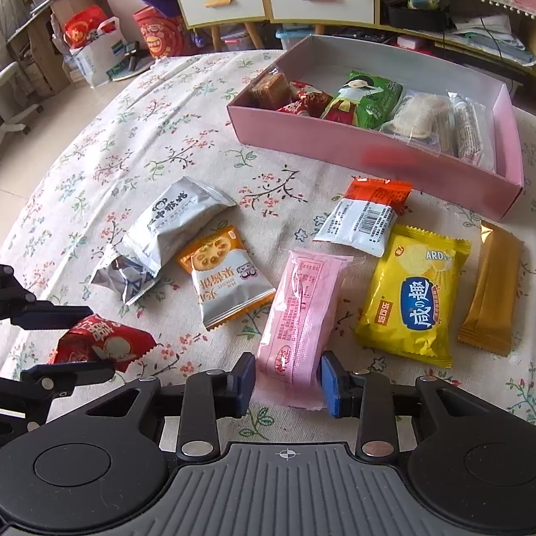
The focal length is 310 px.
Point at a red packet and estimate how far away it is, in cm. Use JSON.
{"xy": [96, 337], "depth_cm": 14.8}
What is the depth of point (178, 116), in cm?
30.9
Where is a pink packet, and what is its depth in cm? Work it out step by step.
Location: (302, 313)
Edges: (285, 405), (315, 252)
Size in pixels = sqrt((315 - 285)^2 + (405 - 252)^2) = 156 px
True size: about 7.7 cm
Distance from the camera = focal length * true size / size in pixels = 310 * 7.7 / 156 = 15.3 cm
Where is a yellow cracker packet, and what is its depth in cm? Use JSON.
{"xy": [407, 309], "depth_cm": 16.5}
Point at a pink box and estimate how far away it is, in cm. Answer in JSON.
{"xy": [320, 60], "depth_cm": 32.2}
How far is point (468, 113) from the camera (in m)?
0.224
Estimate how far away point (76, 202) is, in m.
0.276
